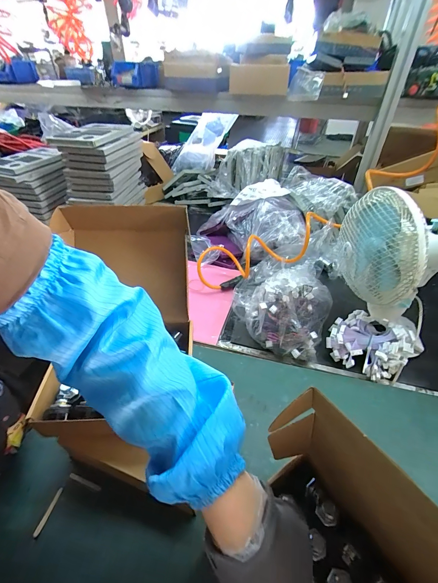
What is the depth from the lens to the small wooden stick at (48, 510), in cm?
36.6
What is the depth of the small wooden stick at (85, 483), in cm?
39.0
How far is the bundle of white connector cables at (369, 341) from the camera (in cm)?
54.0
